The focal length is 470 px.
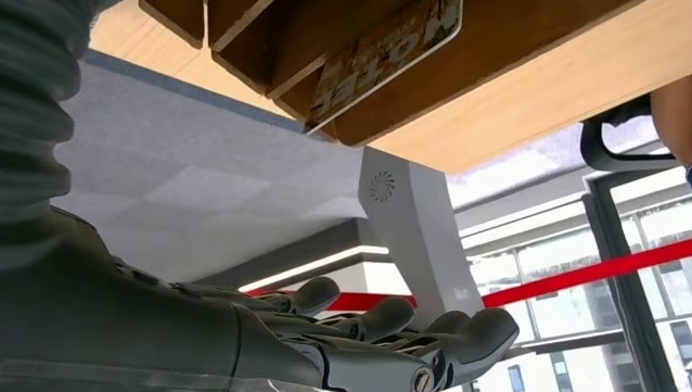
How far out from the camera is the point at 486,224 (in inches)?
157.84

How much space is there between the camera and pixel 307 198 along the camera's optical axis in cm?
313.8

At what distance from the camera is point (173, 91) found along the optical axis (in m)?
1.803

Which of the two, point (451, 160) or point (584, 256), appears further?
point (584, 256)

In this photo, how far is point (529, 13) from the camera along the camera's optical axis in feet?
0.470

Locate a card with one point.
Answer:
[393, 47]

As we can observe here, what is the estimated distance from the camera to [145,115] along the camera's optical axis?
1.934 metres

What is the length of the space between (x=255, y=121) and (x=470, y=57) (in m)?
2.003

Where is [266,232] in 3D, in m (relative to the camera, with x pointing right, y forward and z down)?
(-0.616, 3.743, 0.290)

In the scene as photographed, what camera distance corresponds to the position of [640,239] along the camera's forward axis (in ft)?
13.390

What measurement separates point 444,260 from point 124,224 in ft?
8.074

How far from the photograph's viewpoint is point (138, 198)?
8.994 feet

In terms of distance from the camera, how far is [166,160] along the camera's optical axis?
2331 mm

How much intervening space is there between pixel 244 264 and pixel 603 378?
3.376 m

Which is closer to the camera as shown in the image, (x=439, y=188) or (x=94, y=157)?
(x=439, y=188)

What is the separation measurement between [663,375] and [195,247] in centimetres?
371.3

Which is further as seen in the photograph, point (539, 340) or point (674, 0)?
point (539, 340)

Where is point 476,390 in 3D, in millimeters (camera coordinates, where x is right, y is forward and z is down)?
(1305, 4556, 1935)
